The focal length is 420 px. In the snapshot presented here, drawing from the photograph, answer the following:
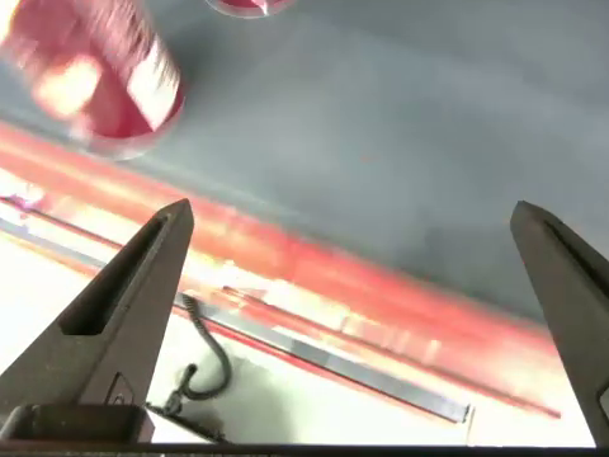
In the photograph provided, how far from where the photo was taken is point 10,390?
0.214 ft

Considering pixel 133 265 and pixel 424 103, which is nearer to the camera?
pixel 133 265

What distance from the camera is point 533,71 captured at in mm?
245

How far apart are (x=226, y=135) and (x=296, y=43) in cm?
7.7

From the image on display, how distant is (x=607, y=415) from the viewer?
78 mm

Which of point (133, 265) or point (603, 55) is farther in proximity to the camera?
point (603, 55)

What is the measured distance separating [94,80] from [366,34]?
0.527 feet

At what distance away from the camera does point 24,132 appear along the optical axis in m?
0.243

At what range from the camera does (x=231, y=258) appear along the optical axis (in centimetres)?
23.2

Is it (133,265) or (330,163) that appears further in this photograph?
(330,163)

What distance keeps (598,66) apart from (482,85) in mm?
74

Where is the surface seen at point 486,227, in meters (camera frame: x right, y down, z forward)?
(0.092, 0.000, 0.208)

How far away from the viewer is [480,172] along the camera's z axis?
22.1 centimetres

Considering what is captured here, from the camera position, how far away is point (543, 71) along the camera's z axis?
0.804 ft

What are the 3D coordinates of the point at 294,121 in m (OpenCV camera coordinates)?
(-0.005, -0.061, 0.237)

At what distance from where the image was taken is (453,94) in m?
0.241

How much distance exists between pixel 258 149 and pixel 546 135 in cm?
16.1

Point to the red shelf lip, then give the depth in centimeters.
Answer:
(333, 286), 21.1 centimeters
